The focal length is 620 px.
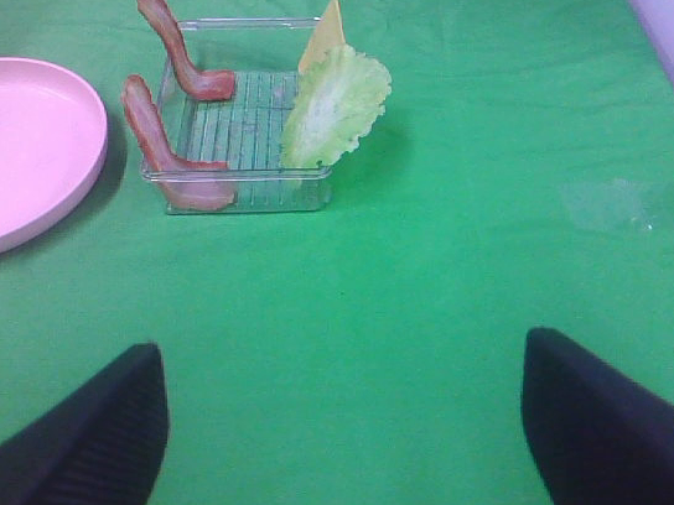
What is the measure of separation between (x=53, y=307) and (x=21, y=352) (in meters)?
0.033

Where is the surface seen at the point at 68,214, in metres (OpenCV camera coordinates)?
(-0.194, -0.028, 0.450)

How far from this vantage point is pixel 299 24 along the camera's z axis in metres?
0.537

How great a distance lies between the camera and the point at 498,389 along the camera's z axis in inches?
14.80

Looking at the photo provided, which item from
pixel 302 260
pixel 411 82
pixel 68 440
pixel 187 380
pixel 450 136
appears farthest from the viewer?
pixel 411 82

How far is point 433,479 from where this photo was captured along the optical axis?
344mm

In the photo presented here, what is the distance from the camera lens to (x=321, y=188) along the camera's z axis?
448mm

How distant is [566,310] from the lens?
409mm

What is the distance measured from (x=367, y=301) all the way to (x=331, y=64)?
0.184m

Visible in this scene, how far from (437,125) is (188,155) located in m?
0.206

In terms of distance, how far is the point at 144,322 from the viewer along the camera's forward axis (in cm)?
39.8

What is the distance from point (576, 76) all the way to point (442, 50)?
0.123 metres

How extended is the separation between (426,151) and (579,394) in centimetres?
41.2

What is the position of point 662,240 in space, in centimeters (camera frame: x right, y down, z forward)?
(23.2, -0.9, 44.6)

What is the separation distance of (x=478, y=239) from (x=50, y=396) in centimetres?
29.4

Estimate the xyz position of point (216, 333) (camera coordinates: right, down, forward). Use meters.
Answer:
(-0.076, 0.051, 0.394)

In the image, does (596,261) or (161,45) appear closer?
(596,261)

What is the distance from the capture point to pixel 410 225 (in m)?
0.449

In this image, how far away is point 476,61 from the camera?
1.861ft

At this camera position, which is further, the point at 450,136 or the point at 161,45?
the point at 161,45

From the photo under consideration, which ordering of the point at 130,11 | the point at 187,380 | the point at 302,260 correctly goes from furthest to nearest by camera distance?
the point at 130,11 > the point at 302,260 > the point at 187,380

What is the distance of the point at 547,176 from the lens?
18.93 inches

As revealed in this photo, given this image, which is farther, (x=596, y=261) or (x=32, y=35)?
(x=32, y=35)
